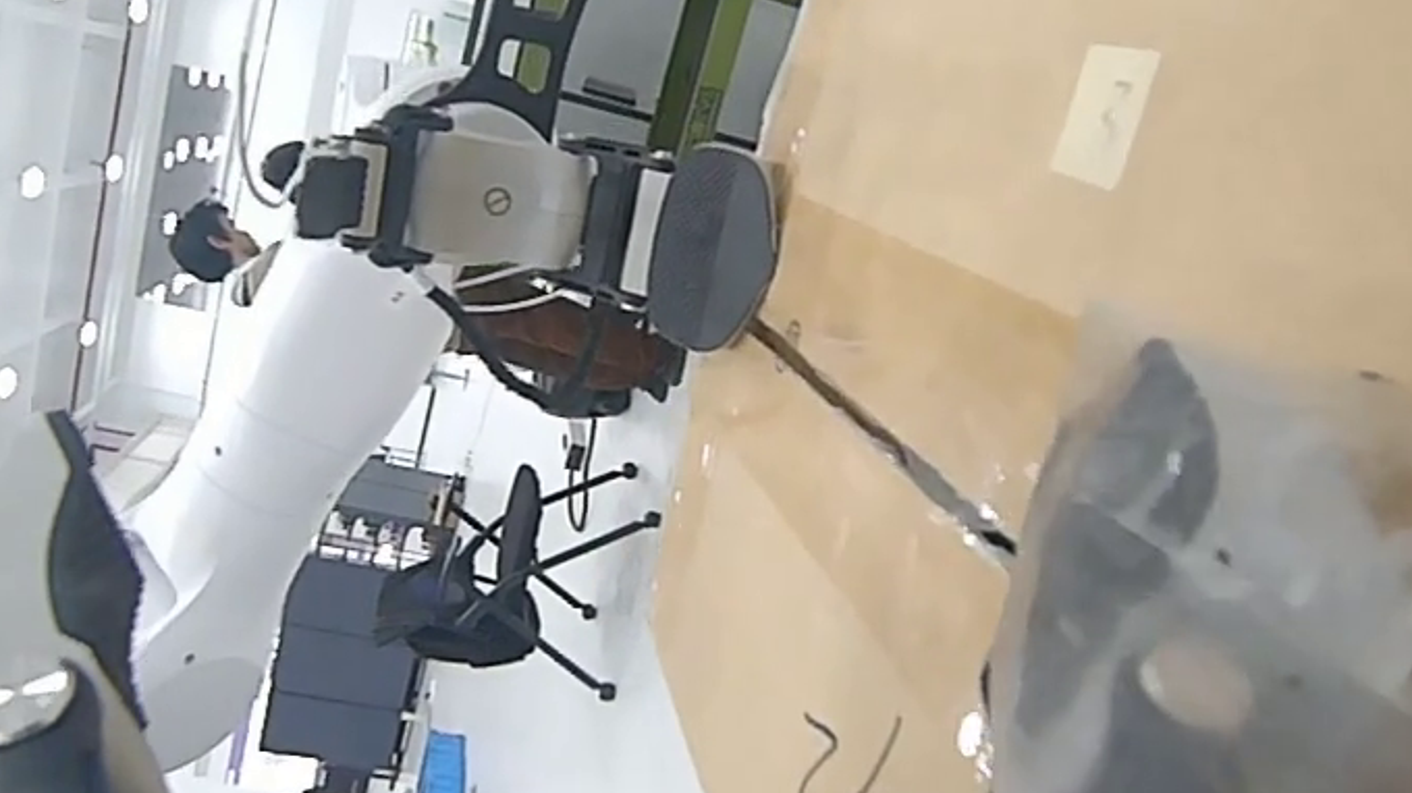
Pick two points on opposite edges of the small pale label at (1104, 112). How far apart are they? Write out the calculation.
True size ~ 2.1 cm
Edge pixels: (1082, 180), (1126, 48)
Apparent size = sqrt((1126 - 1082)**2 + (180 - 48)**2) = 139 px
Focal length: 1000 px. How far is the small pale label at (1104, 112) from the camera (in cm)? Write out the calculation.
Depth = focal length * true size / apparent size = 1000 * 2.1 / 139 = 15.1 cm
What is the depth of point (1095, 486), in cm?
8.6
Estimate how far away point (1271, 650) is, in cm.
7.2
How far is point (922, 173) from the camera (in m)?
0.207
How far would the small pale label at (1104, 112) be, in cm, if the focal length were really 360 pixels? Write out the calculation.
Depth = focal length * true size / apparent size = 360 * 2.1 / 139 = 5.4 cm
